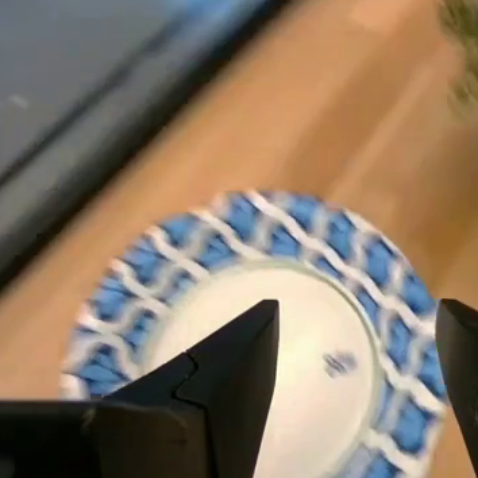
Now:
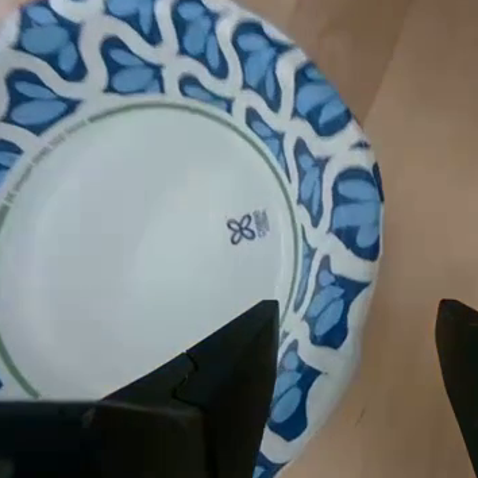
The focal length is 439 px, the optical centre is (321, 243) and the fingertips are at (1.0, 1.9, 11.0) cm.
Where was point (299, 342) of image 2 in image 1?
[385, 452]
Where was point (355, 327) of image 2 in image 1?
[431, 445]
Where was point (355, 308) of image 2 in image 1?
[432, 432]
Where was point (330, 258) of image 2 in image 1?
[416, 398]
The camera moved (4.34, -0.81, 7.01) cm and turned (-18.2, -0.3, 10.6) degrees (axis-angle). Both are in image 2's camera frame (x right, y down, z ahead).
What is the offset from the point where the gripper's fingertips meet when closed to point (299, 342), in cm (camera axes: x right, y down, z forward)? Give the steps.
Match in image 1: (385, 452)
Lens distortion: small
With the camera's turn undone = (385, 452) rotated by (18.2, 0.3, -10.6) degrees = (404, 286)
Parallax in x = 404 − 299 = 105 px
Pixels from centre = 404 − 321 = 83 px
Depth = (focal length × move right − pixels from centre × move ahead) ÷ parallax = (439 × 4.34 − 83 × 7.01) ÷ 105 = (1905.26 − 581.83) ÷ 105 = 1323.43 ÷ 105 = 12.6 cm
Right of the camera = (x − centre x) × depth ÷ focal length = (299 − 321) × 12.6 ÷ 439 = -0.6 cm
Down from the camera = (y − centre y) × depth ÷ focal length = (342 − 243) × 12.6 ÷ 439 = 2.8 cm
From the fingertips = (right, down, depth) − fingertips = (-0.6, 2.8, 12.6) − (1.0, 1.9, 11.0) = (-1.6, 0.9, 1.6) cm
Would closing now pinch that exact spot? maybe
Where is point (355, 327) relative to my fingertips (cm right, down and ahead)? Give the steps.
Match in image 1: (431, 445)
Lens distortion: small
With the camera's turn undone = (431, 445) rotated by (18.2, 0.3, -10.6) degrees = (445, 273)
Parallax in x = 445 − 355 = 90 px
Pixels from centre = 445 − 321 = 124 px
Depth = (focal length × move right − pixels from centre × move ahead) ÷ parallax = (439 × 4.34 − 124 × 7.01) ÷ 90 = (1905.26 − 869.24) ÷ 90 = 1036.02 ÷ 90 = 11.5 cm
Right of the camera = (x − centre x) × depth ÷ focal length = (355 − 321) × 11.5 ÷ 439 = 0.9 cm
Down from the camera = (y − centre y) × depth ÷ focal length = (327 − 243) × 11.5 ÷ 439 = 2.2 cm
From the fingertips = (right, down, depth) − fingertips = (0.9, 2.2, 11.5) − (1.0, 1.9, 11.0) = (-0.1, 0.3, 0.5) cm
Would closing now pinch that exact spot? yes
